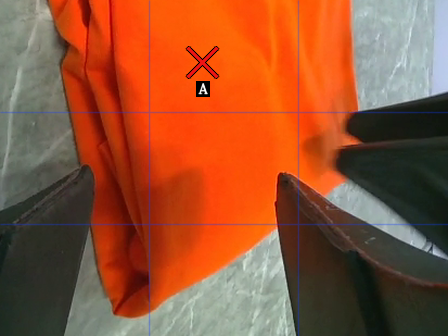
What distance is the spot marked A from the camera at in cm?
Around 18.7 centimetres.
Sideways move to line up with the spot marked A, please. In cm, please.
Right by 0.6 centimetres.
